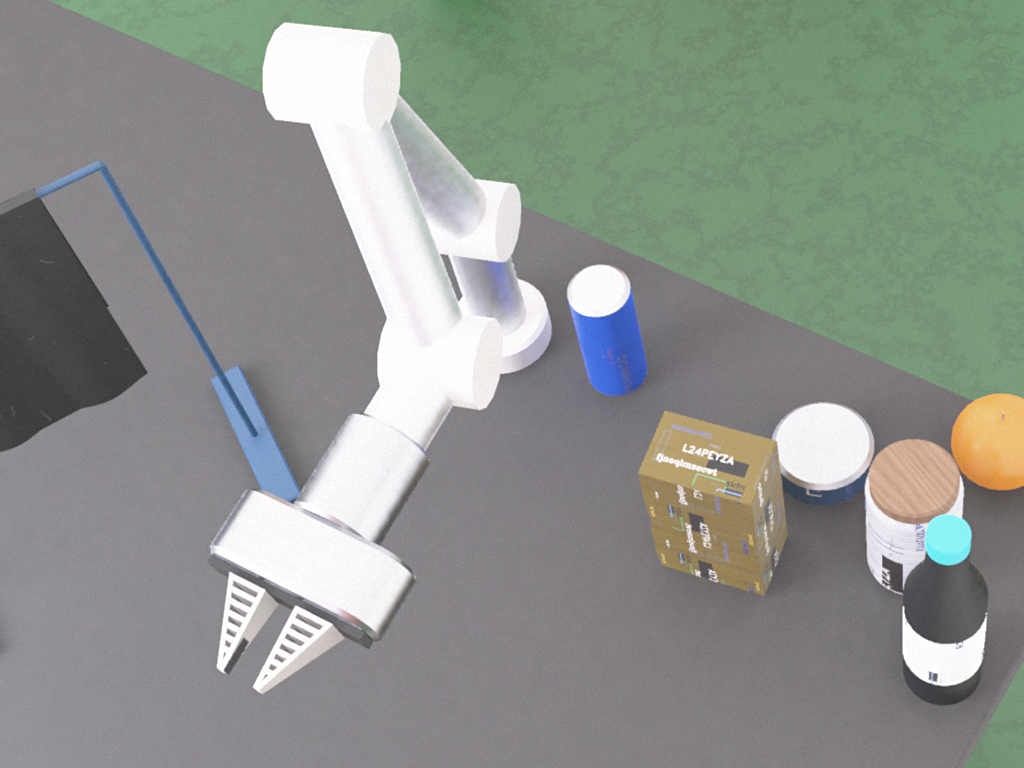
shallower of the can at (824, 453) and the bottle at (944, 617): The bottle.
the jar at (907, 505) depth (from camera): 4.6 feet.
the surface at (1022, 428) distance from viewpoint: 4.9 feet.
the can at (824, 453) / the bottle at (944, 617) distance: 0.8 feet.
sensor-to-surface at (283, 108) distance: 4.1 feet.
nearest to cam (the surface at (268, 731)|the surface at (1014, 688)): The surface at (268, 731).
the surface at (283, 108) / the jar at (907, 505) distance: 1.8 feet.
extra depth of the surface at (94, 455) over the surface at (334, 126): 1.5 feet.
